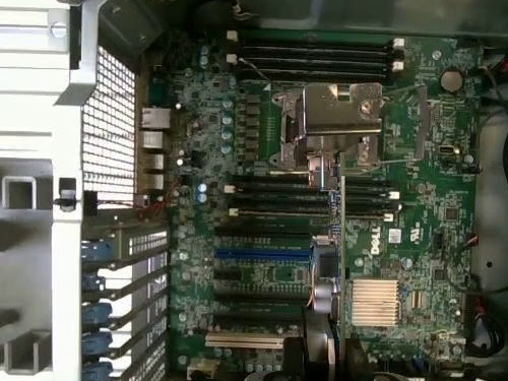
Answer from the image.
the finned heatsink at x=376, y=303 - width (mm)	44
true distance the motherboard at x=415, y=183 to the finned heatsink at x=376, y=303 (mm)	117
